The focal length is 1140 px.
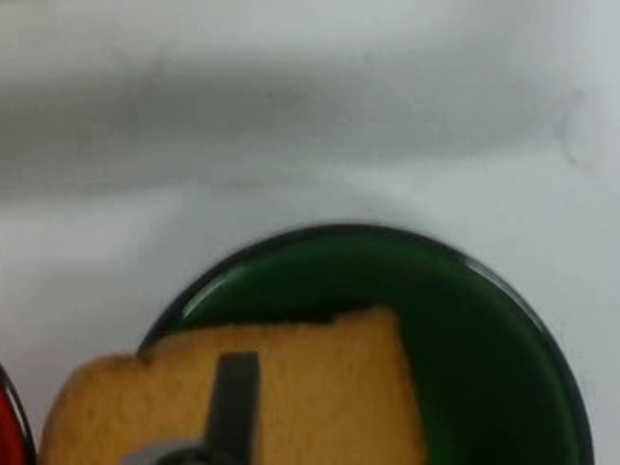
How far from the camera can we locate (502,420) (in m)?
0.401

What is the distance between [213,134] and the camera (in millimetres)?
453

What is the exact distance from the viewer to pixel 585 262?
44.0 centimetres

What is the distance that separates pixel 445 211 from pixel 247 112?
0.290 ft

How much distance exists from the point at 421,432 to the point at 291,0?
7.14 inches

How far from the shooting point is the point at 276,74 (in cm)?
45.7

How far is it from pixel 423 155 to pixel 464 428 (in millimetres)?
107

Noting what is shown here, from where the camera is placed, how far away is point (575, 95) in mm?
452

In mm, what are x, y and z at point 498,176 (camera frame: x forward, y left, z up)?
(447, -74, 22)

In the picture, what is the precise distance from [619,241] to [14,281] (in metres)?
0.234

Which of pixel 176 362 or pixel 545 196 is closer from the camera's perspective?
pixel 176 362

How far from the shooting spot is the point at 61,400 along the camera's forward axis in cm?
35.2

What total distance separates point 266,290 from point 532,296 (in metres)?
0.113

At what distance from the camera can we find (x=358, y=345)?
39.4 centimetres

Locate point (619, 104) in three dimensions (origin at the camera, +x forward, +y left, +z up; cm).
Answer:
(45.1, -12.3, 5.1)

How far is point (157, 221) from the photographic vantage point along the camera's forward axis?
0.448 metres

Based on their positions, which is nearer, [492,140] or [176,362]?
[176,362]

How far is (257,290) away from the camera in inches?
15.13

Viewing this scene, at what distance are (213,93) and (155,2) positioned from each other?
0.046 meters

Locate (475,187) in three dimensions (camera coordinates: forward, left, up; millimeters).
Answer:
(446, -65, 18)
